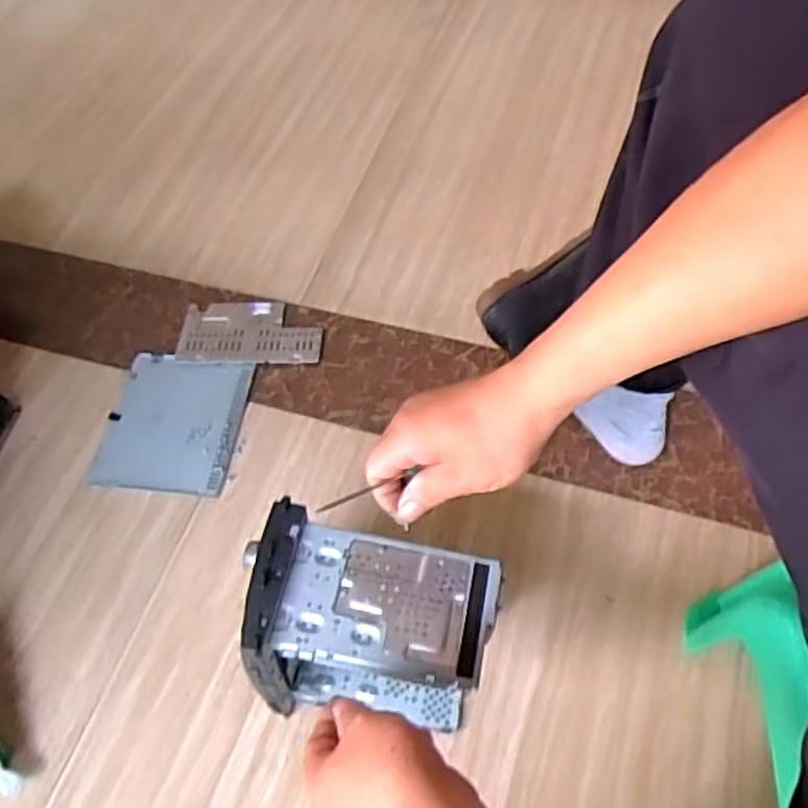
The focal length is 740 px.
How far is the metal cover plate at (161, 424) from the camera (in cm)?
86.2
